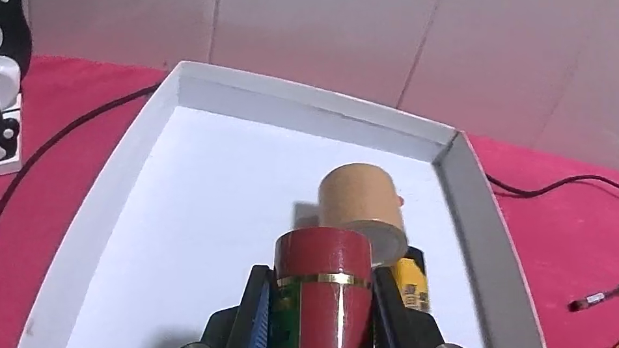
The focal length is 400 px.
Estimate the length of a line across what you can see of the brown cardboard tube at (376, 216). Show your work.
Actual span ≈ 6.3 cm
Edge pixels: (323, 177), (407, 238)
Span in the image = √((407 - 323)² + (238 - 177)²) = 104 px
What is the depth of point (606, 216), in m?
0.382
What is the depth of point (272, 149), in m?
0.312
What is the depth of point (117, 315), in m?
0.179
